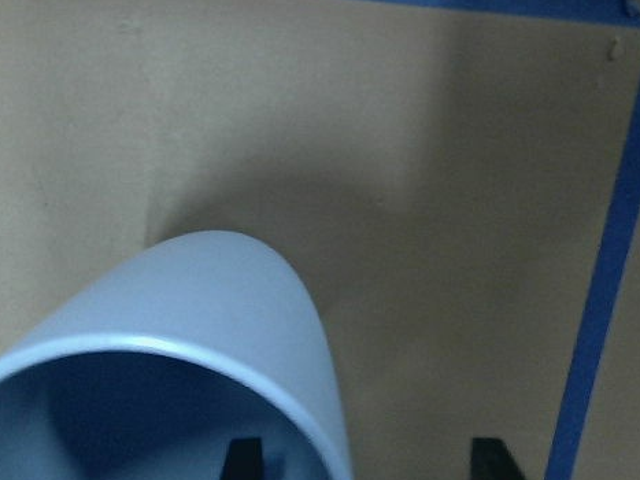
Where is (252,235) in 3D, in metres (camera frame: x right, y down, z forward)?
(-0.022, -0.002, 0.204)

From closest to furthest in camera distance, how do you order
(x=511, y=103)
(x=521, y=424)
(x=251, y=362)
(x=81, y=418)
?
1. (x=251, y=362)
2. (x=81, y=418)
3. (x=511, y=103)
4. (x=521, y=424)

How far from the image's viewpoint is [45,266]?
20.8 cm

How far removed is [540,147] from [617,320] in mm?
66

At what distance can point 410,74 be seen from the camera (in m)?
0.188

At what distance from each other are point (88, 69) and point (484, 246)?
134 mm

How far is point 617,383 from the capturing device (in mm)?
219

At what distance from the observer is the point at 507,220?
0.201 metres

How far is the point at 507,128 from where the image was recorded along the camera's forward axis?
0.632ft

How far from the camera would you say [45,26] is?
7.27 inches

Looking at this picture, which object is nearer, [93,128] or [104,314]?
[104,314]

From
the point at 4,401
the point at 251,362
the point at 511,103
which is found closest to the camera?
the point at 251,362

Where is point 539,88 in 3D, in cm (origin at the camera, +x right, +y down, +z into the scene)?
(6.6, -4.5, 18.9)

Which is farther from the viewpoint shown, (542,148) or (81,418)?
(542,148)

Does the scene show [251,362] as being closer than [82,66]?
Yes

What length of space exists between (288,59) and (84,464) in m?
0.124

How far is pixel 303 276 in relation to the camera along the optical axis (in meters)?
0.208

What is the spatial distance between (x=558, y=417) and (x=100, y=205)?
0.172 m

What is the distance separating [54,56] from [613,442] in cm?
22.6

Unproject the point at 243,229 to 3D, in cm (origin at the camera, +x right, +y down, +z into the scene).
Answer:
(-2.5, -0.3, 20.3)

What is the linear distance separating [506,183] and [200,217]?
0.097 metres

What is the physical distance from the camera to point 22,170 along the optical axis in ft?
0.649

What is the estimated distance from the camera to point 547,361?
0.710ft
